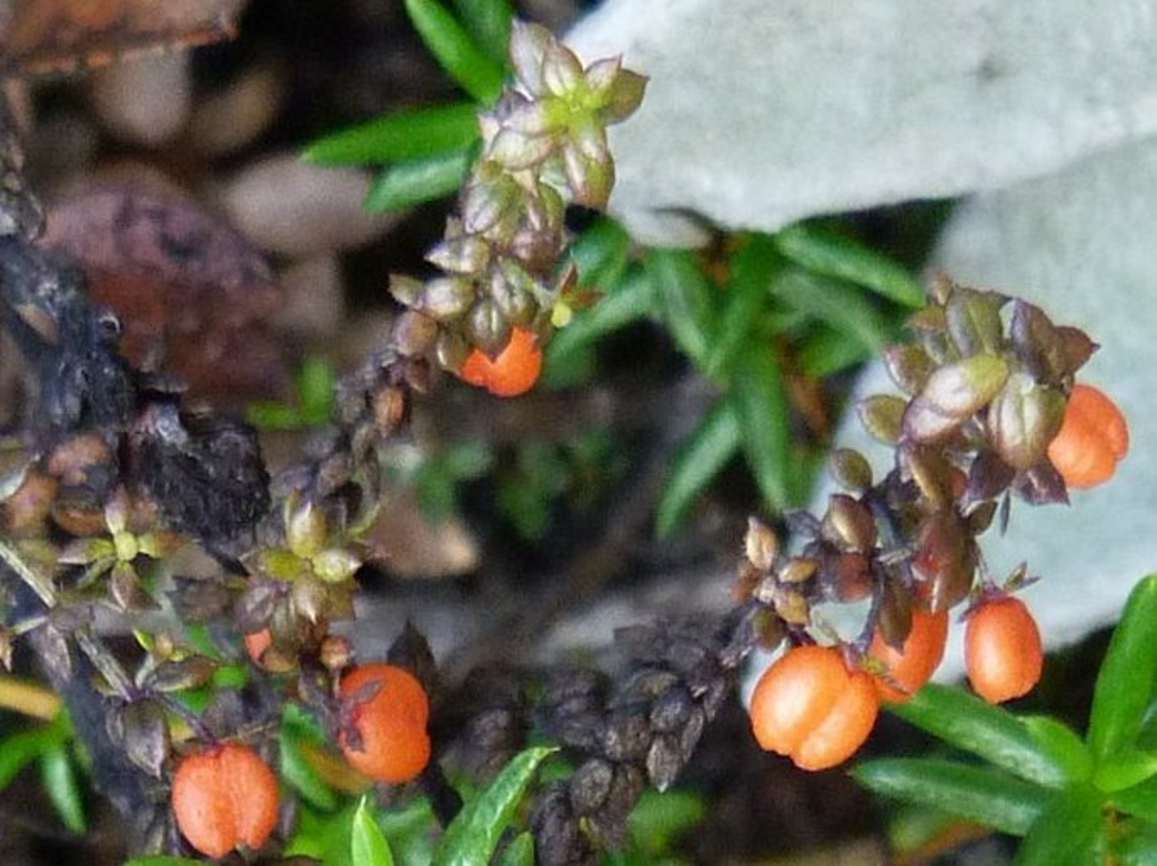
Please report the distance between the lens and the green needle-like leaf at (958,790). Use a full sentence.
=> The green needle-like leaf at (958,790) has a depth from the camera of 8.6 centimeters.
Please report the distance between the lens and the small orange berry cluster at (852,696). Use a full sentence.
=> The small orange berry cluster at (852,696) has a depth from the camera of 7.2 centimeters.
Please report the distance between the lens and the galium hypocarpium plant at (924,522). Use a full sentence.
=> The galium hypocarpium plant at (924,522) has a depth from the camera of 7.0 centimeters.
Please report the distance between the lens and the pinkish green bud cluster at (519,205). Use a full sentence.
=> The pinkish green bud cluster at (519,205) has a depth from the camera of 7.0 centimeters.
Please report the distance between the lens and the spot at pixel (1130,223). Use a full sentence.
=> The spot at pixel (1130,223) has a depth from the camera of 9.8 centimeters.
